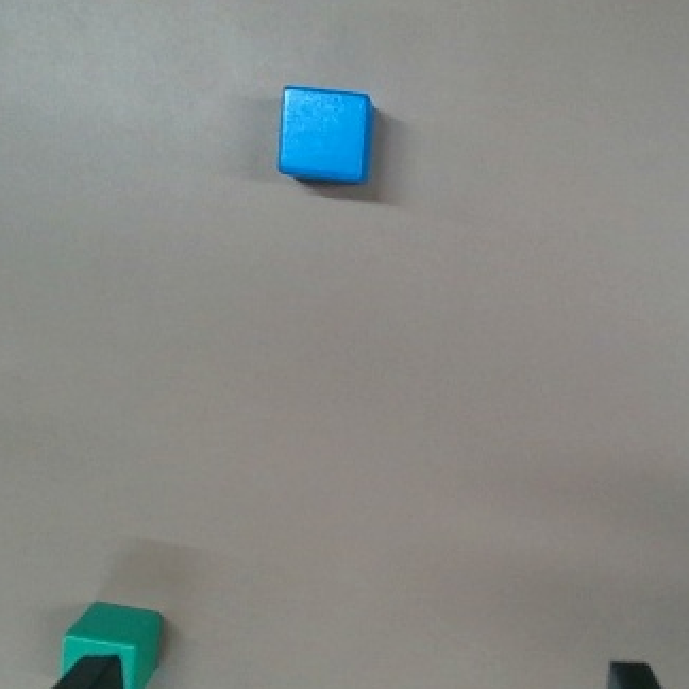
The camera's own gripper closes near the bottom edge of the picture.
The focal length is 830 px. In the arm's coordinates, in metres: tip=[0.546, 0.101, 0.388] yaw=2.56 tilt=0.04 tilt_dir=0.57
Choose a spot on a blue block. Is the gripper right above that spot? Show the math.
Blue block: pixel (326, 124)
Where the gripper would land: (415, 382)
Gap right in the image: about -0.048 m
Gap up in the image: about 0.160 m
Image right, in the arm's axes = (cos(yaw), sin(yaw)) = (cos(2.56), sin(2.56)) = (-0.836, 0.549)
Image up, in the arm's axes = (-sin(yaw), cos(yaw)) = (-0.549, -0.836)
Move = gap right * image right + gap up * image up = -0.048 * (-0.836, 0.549) + 0.160 * (-0.549, -0.836) = (-0.048, -0.160) m
Target = tip + move = (0.546, 0.101) + (-0.048, -0.160) = (0.498, -0.059) m
Length of the move = sqrt((-0.048)^2 + (-0.160)^2) = 0.167 m
Lined up (within 0.02 m)? 0.167 >= 0.02, so no
